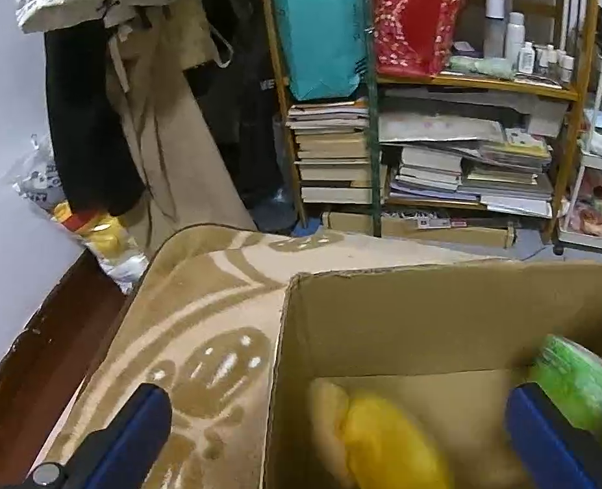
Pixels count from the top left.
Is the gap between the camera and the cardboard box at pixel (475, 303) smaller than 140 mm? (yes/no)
no
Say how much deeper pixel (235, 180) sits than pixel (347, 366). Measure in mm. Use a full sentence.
The difference in camera distance, pixel (235, 180) minus pixel (347, 366), is 855 mm.
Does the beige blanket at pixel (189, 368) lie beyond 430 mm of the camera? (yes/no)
no
